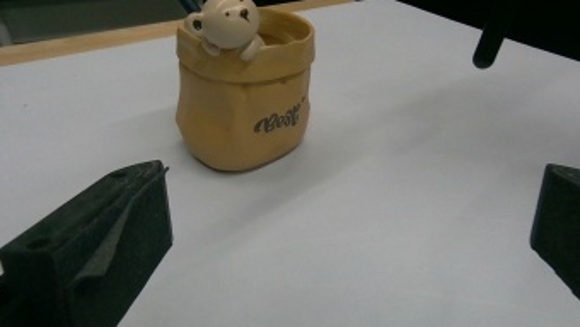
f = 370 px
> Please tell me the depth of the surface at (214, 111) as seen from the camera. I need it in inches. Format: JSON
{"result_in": 8}
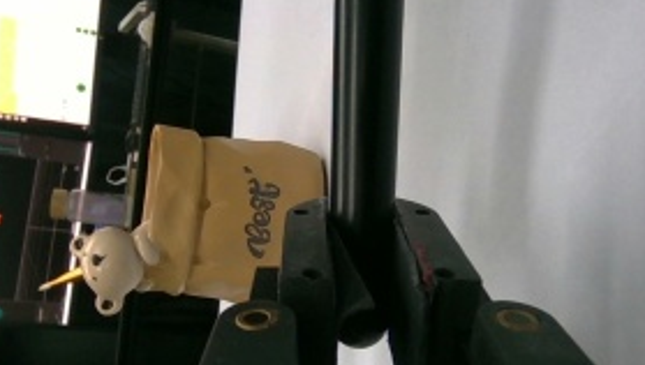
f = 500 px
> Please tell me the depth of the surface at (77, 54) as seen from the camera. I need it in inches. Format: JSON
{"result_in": 63}
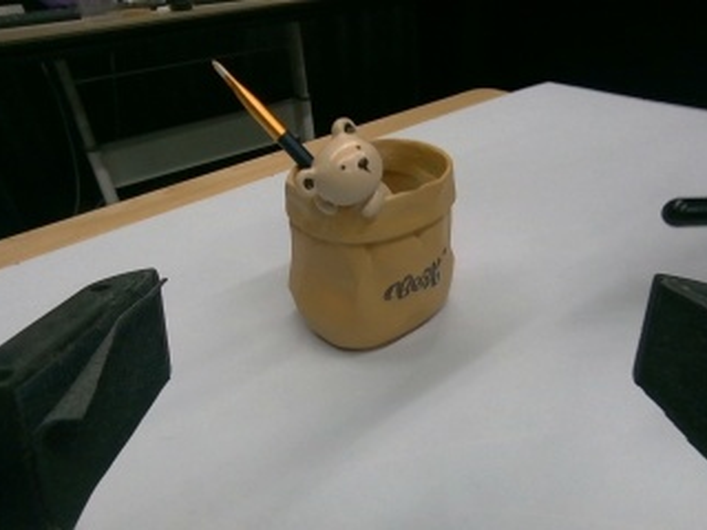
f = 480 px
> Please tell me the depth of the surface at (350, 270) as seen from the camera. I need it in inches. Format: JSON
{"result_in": 8}
